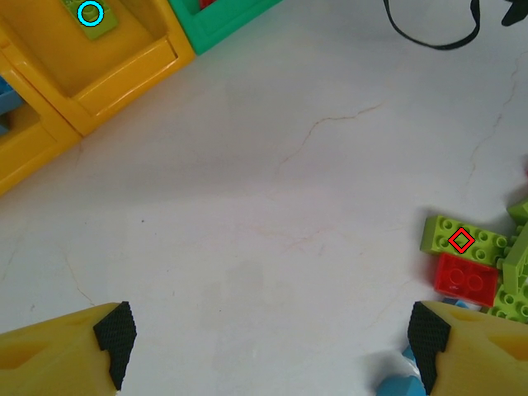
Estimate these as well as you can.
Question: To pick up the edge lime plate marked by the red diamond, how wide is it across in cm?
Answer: about 2.8 cm

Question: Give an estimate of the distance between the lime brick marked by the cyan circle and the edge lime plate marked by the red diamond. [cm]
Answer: about 38.6 cm

